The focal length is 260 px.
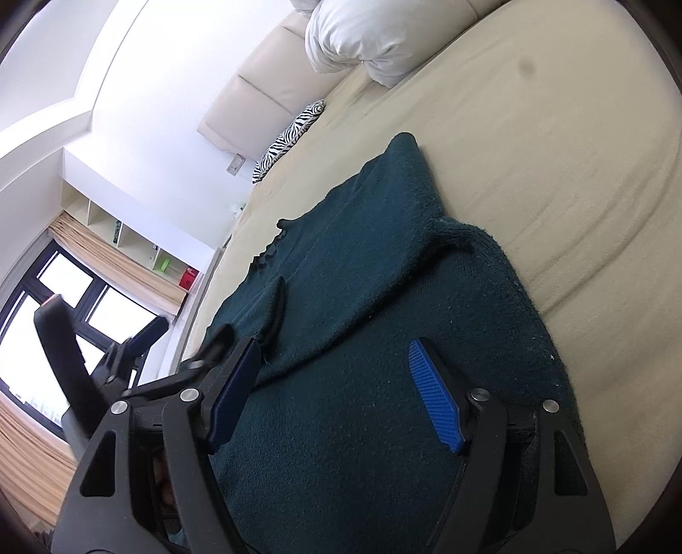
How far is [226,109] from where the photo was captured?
1341 millimetres

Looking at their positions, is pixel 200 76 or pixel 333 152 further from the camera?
pixel 200 76

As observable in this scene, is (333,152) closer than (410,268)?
No

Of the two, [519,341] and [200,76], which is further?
[200,76]

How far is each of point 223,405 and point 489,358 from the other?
102mm

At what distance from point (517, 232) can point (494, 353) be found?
0.057 meters

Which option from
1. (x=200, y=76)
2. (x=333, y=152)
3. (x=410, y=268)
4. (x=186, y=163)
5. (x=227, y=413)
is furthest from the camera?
(x=186, y=163)

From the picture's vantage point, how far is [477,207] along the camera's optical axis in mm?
131

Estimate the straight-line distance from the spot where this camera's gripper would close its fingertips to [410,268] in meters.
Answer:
0.058

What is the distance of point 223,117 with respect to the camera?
1376mm

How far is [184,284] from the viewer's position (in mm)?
2050

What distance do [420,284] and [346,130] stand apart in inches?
15.77

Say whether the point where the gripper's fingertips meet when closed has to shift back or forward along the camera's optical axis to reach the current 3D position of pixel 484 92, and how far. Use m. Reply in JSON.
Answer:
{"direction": "forward", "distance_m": 0.038}

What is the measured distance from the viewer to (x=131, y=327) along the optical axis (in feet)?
5.627

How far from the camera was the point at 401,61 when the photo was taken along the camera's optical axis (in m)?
0.337

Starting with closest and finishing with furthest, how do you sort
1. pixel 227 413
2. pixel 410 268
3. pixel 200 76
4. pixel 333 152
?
pixel 227 413 → pixel 410 268 → pixel 333 152 → pixel 200 76

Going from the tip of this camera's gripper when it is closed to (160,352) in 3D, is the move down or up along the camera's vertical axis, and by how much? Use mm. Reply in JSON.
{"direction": "down", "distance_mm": 609}

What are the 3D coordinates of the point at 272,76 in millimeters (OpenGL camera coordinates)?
(-375, 1146, -1205)

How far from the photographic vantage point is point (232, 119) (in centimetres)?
138.5

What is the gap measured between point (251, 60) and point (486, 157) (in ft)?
5.457

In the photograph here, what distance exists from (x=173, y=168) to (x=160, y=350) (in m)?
1.444

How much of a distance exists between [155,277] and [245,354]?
232.5 cm

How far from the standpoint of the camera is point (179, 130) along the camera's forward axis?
1452 mm

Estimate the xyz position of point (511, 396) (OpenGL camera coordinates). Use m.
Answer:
(0.067, -0.047, -0.077)

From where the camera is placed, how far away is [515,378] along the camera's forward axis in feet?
0.262

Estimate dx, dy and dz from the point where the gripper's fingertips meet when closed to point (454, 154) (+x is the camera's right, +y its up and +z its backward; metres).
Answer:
(0.085, 0.123, -0.038)

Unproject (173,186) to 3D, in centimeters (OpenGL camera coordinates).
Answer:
(-128.7, 69.0, -172.9)
